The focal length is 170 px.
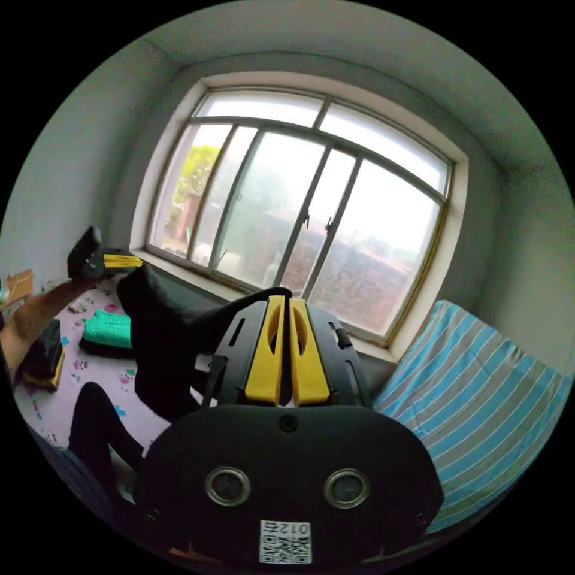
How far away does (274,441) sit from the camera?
3.9 cm

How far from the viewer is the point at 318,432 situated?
4.2 centimetres

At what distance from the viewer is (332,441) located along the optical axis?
0.127 feet

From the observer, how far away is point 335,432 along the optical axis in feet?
0.135

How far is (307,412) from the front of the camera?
0.155 ft
